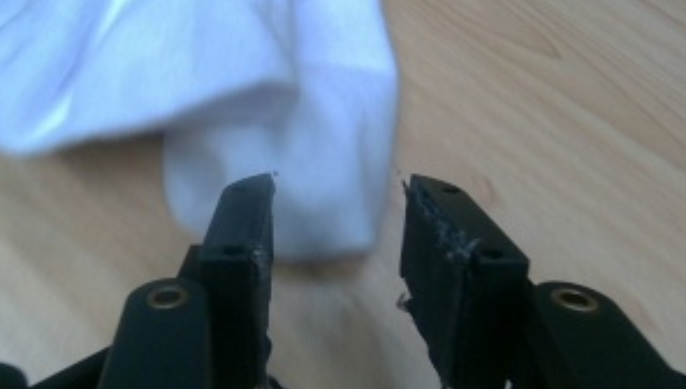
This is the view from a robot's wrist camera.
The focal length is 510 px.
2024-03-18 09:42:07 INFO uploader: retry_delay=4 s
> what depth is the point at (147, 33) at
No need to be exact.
Approximately 5 inches.
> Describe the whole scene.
A black two-fingered gripper reaches in from the bottom of the view, over a light wood-grain surface. Beyond its tips, at the upper left, lies some blurry white fabric. The rest of the surface in view looks clear.
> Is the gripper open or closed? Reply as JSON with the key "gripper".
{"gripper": "open"}
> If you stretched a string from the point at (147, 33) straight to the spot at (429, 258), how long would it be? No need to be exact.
4 inches or so.
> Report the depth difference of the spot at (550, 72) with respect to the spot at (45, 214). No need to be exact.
Around 2 inches, I think.
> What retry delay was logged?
4 s
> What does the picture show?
It shows a pair of black gripper jaws in front of white cloth on a wooden surface.
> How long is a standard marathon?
About 42.2 km
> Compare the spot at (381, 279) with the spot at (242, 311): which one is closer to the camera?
The spot at (242, 311), I think.
